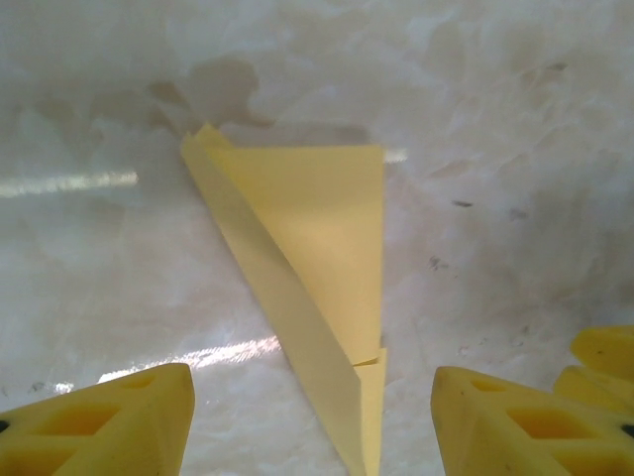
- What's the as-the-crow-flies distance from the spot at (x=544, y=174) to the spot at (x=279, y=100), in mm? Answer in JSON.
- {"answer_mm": 147}
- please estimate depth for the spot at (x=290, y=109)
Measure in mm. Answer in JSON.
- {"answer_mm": 156}
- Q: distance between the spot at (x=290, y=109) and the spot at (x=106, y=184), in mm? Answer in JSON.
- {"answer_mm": 75}
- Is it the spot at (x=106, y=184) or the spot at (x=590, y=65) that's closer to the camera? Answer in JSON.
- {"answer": "spot at (x=106, y=184)"}
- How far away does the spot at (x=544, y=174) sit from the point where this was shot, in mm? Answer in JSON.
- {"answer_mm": 206}
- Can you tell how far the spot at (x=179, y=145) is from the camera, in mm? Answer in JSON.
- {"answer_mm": 146}
